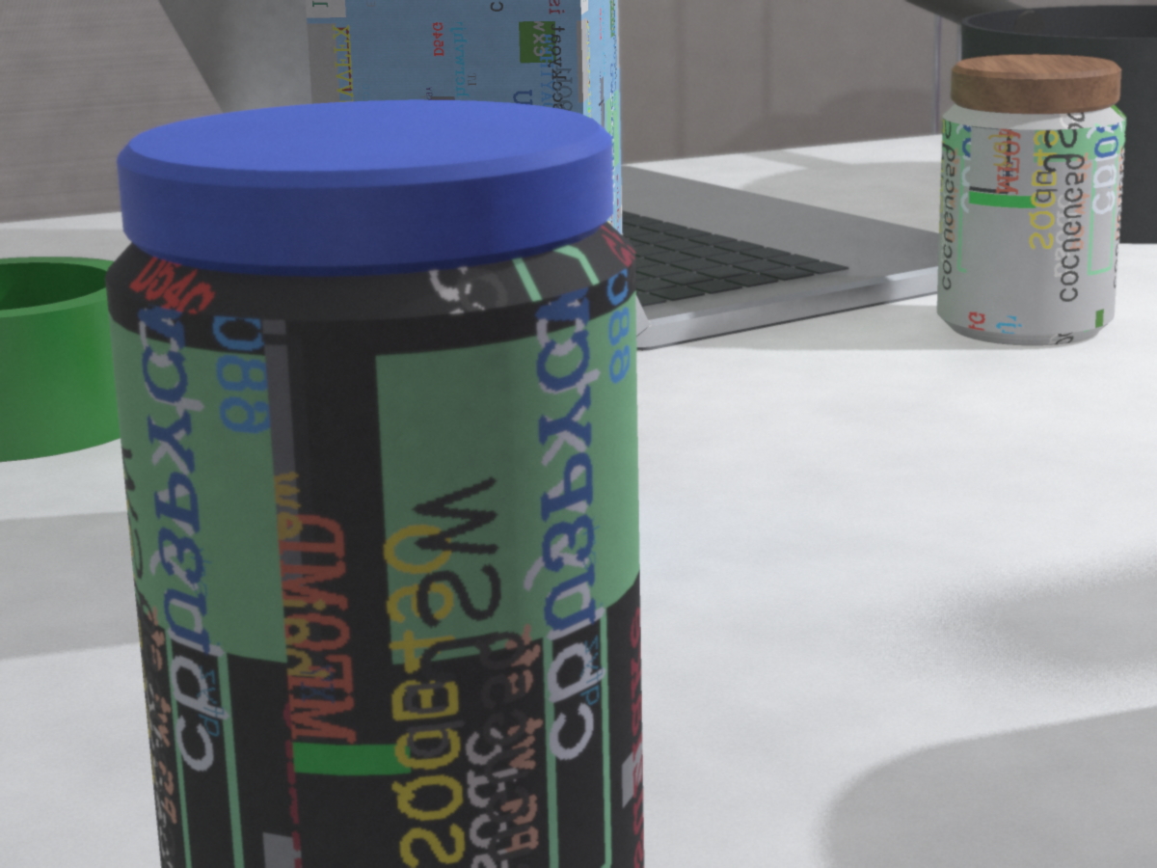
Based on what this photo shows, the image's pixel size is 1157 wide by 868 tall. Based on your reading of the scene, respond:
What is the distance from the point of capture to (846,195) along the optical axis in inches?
42.21

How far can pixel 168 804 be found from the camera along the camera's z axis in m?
0.32

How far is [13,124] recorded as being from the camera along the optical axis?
2.63m

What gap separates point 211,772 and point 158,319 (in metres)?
0.07

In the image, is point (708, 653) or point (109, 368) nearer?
point (708, 653)

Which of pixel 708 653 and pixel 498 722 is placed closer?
pixel 498 722

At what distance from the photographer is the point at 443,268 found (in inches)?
11.11

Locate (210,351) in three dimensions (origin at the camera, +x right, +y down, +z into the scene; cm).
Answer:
(-5.2, -1.2, 28.3)

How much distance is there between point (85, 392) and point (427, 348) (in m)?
0.40

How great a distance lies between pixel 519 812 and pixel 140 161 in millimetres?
113

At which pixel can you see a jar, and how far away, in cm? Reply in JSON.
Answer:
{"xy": [1031, 199], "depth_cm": 74.0}

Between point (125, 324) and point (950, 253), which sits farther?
point (950, 253)

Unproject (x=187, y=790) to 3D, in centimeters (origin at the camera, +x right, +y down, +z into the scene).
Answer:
(-6.1, 5.6, 31.3)

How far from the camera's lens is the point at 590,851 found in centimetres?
31.8

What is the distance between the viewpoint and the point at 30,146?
2643 mm

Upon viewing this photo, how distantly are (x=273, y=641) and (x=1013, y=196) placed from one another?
1.665 ft

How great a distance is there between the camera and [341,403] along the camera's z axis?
0.920ft

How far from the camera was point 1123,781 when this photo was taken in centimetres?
41.9
